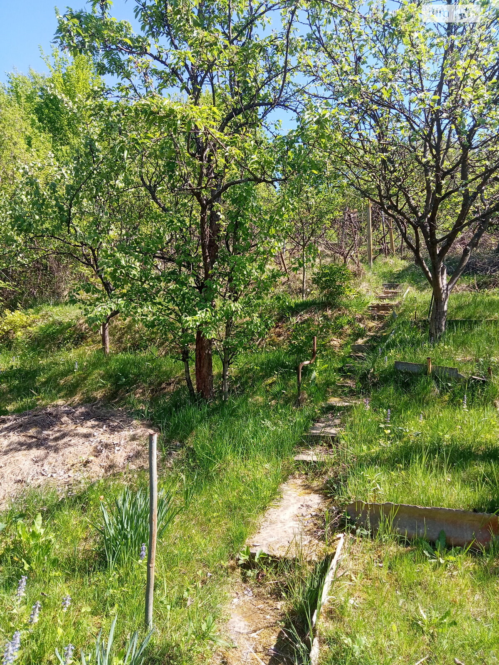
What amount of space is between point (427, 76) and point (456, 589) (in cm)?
620

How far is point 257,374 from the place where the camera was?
7566 millimetres

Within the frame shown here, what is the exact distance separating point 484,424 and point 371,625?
2.80 m

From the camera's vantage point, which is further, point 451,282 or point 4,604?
point 451,282

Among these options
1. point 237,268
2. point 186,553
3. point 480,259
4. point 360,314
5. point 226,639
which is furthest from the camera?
point 480,259

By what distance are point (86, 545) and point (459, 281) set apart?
34.4 feet

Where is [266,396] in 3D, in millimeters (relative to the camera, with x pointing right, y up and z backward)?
(270, -1005, -6660)

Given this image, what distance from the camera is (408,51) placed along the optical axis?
534 cm

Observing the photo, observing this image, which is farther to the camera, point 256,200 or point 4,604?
point 256,200

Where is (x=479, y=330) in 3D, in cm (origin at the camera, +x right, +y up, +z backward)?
(381, 3, -706)

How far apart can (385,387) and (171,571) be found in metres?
3.99

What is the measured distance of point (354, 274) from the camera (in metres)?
11.6

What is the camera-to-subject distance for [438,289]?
6.92 m

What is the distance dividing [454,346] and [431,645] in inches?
205

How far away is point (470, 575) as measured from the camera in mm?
2727

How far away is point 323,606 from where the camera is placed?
2588 mm

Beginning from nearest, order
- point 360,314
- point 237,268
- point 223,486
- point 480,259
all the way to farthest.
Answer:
point 223,486, point 237,268, point 360,314, point 480,259

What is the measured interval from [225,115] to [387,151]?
8.49 ft

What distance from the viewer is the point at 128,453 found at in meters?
5.01

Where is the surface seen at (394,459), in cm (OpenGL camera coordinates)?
(138, -121, -406)

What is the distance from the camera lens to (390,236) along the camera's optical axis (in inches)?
599

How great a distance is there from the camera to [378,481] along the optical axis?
12.3 ft

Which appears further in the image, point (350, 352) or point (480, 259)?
point (480, 259)
